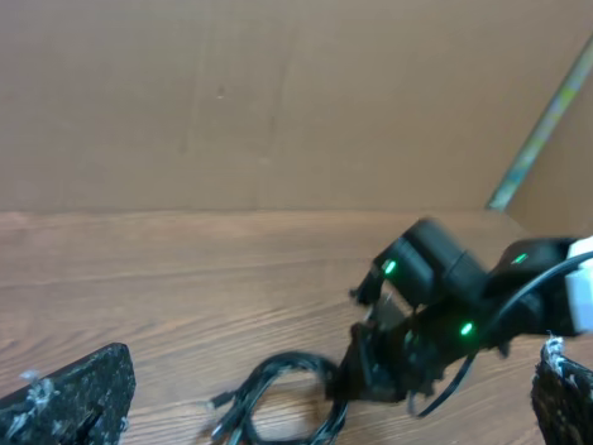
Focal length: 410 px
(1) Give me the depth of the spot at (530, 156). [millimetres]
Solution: 1047 millimeters.
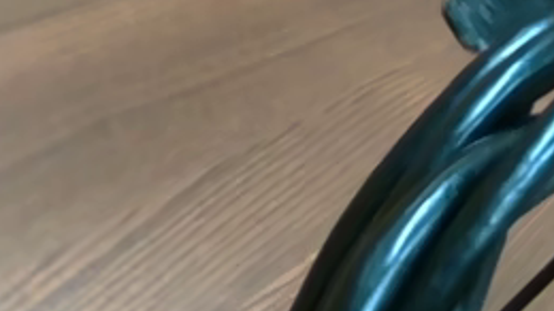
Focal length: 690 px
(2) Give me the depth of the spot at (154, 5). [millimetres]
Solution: 775 millimeters.
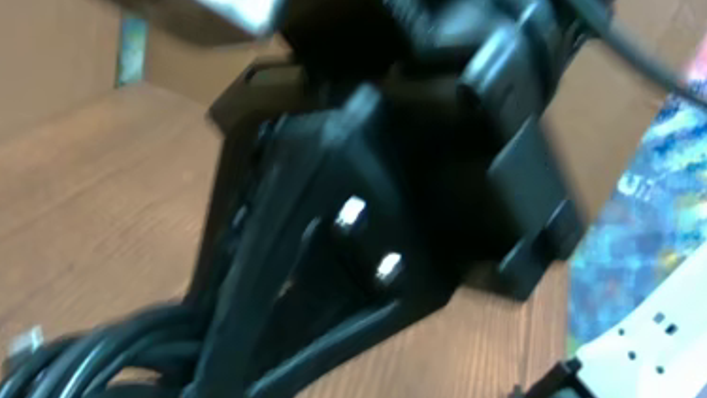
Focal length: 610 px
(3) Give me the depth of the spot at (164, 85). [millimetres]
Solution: 1123 millimeters.
